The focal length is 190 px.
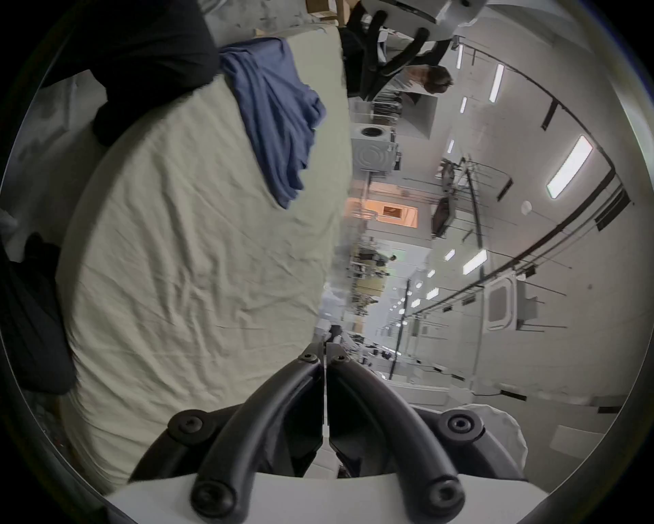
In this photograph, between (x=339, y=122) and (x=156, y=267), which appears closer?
(x=156, y=267)

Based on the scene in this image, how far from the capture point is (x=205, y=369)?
12.06 inches

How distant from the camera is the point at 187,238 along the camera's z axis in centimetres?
23.8

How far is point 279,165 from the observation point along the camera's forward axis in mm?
389

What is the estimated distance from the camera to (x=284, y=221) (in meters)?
0.502

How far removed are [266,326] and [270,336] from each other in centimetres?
5.4

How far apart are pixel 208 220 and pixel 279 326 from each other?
0.443 metres

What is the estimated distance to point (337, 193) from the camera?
0.902 metres

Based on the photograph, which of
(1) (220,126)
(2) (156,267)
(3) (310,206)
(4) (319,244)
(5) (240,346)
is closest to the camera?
(2) (156,267)

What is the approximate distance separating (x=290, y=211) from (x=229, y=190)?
0.234 m

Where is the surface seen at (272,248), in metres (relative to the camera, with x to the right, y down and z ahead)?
(-0.140, -0.034, 0.478)

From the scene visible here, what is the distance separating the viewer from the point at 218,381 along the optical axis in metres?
0.343

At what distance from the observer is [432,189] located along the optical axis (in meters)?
6.079

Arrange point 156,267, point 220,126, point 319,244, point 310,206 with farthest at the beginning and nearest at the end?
point 319,244 > point 310,206 > point 220,126 > point 156,267

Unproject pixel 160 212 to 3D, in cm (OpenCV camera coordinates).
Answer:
(-21.6, -6.5, 18.5)

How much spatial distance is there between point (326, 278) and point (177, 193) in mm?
900

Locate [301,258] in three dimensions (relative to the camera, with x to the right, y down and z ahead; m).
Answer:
(-0.089, -0.012, 0.667)

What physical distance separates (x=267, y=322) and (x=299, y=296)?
0.727 feet

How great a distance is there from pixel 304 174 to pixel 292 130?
0.176 meters

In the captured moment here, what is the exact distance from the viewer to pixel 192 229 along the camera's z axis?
244mm

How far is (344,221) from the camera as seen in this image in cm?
118.2

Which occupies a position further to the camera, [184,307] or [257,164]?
[257,164]
